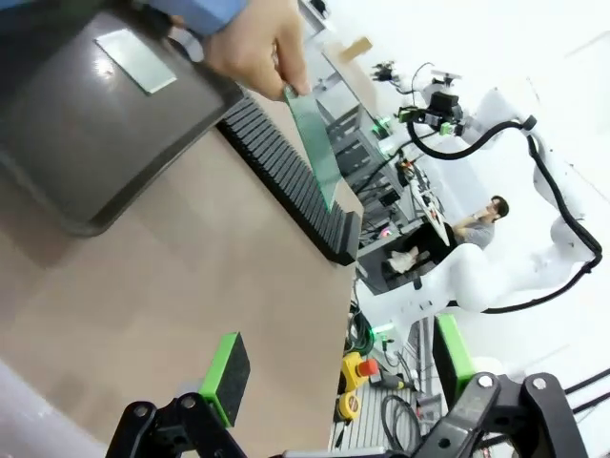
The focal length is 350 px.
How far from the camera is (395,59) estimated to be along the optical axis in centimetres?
361.5

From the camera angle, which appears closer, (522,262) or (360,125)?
(522,262)

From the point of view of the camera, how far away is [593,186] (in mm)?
3124

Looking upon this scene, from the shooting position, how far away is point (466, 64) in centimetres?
346.2

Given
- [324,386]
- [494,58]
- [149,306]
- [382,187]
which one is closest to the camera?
[149,306]

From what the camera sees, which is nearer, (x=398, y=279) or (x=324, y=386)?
(x=324, y=386)

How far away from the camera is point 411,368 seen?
112.2cm

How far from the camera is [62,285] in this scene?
0.881 ft

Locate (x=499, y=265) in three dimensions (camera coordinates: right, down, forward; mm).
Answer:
(514, 84, 813)

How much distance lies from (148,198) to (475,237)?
10.283 feet

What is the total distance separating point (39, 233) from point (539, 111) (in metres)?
4.866

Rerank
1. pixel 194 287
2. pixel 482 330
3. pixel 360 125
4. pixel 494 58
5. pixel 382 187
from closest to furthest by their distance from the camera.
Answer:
pixel 194 287 → pixel 360 125 → pixel 382 187 → pixel 482 330 → pixel 494 58

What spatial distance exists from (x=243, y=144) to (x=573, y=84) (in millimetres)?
4716

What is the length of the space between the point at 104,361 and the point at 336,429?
0.581 metres

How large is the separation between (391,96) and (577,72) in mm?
2671

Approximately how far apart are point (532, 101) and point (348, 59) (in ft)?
8.998

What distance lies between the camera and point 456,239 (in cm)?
297.3

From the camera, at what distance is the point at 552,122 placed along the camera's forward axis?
3543mm

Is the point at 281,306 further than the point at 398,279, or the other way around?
the point at 398,279

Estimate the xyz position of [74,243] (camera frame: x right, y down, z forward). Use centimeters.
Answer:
(-23.4, 1.0, 29.8)

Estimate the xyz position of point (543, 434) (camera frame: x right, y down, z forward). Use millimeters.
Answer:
(63, 53, 65)

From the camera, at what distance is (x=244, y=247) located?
52.3 cm

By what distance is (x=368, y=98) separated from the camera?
7.703 feet
